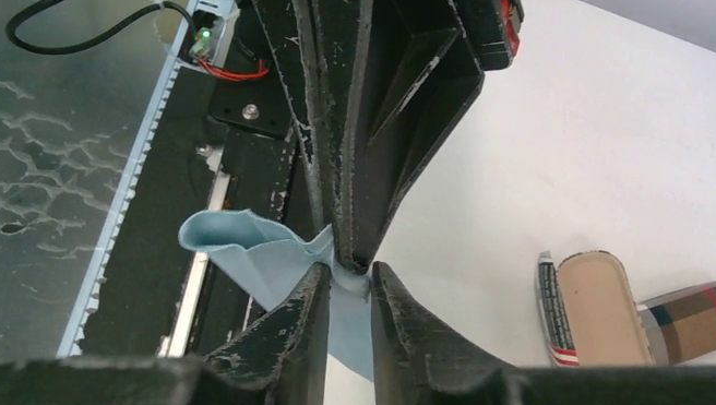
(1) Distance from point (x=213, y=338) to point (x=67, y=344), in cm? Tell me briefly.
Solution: The Euclidean distance from point (x=67, y=344) to point (x=213, y=338) measures 9.5 cm.
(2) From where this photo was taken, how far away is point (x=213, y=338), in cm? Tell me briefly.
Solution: Along the camera's viewing axis, point (x=213, y=338) is 34.1 cm out.
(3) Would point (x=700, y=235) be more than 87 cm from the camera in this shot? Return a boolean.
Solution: False
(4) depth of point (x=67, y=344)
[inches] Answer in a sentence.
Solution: From where the picture was taken, point (x=67, y=344) is about 12.2 in away.
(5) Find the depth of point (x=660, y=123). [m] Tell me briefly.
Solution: Point (x=660, y=123) is at a depth of 0.590 m.
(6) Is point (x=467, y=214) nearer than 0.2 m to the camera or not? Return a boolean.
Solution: False
